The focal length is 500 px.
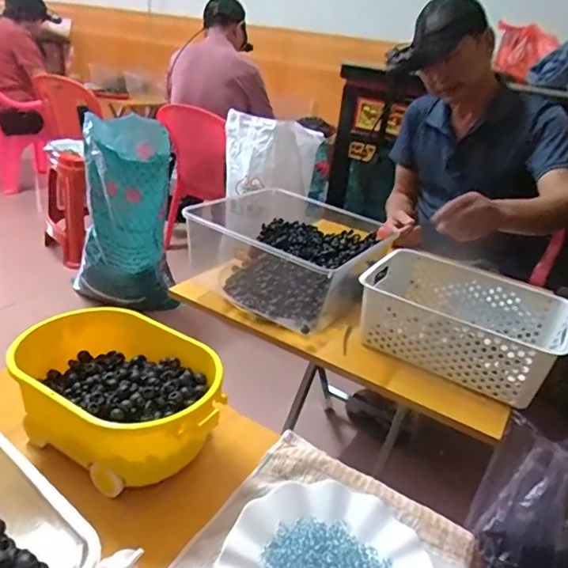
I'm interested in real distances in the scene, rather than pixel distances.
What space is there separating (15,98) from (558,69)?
2393 millimetres

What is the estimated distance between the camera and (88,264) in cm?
165.9

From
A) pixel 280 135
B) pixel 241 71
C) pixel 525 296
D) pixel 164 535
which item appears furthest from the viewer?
pixel 241 71

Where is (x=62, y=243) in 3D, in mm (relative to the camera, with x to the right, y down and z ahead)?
(-886, -163, 1996)

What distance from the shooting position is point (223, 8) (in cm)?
193.8

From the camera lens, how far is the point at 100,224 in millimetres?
1558

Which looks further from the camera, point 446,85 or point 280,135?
point 280,135

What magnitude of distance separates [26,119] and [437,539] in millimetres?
2710

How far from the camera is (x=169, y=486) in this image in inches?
22.30

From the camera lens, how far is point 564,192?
1.171m

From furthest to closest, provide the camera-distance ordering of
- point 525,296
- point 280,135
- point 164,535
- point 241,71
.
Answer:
point 241,71 > point 280,135 > point 525,296 > point 164,535

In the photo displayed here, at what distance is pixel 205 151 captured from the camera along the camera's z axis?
6.692 feet

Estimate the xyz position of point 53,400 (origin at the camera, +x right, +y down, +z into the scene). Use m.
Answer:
(-0.223, 0.113, 0.483)

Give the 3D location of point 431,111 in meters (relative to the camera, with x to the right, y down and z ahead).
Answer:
(0.378, -0.443, 1.280)

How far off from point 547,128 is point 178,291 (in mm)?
896

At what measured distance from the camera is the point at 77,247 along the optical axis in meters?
1.962

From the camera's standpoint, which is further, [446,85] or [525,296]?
[446,85]

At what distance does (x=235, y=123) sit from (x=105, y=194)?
0.457 meters

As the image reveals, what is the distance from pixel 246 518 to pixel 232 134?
130.8 cm

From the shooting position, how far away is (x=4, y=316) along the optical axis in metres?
1.591

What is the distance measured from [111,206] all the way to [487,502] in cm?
125.4

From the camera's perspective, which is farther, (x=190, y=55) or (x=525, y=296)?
(x=190, y=55)

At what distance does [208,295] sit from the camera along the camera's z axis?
87.3 cm
